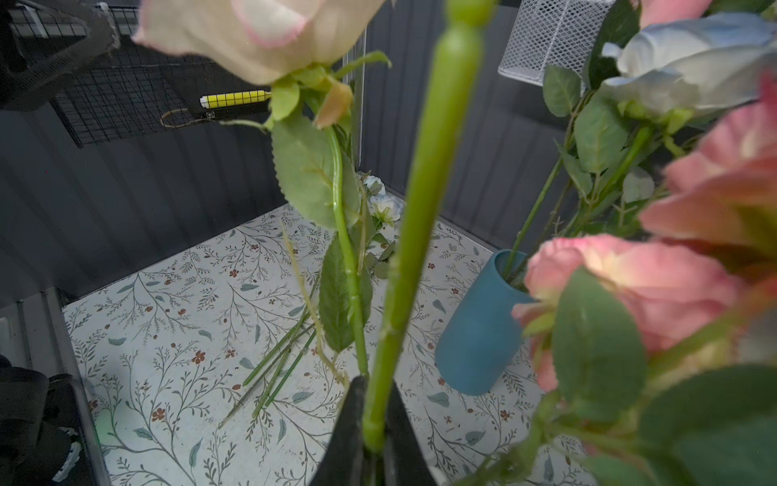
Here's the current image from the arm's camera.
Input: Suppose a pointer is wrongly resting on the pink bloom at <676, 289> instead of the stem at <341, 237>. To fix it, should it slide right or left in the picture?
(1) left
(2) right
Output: 1
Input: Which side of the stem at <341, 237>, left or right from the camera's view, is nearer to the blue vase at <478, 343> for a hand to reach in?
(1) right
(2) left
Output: 1
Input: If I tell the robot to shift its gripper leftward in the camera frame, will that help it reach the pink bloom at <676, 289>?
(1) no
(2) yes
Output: 1
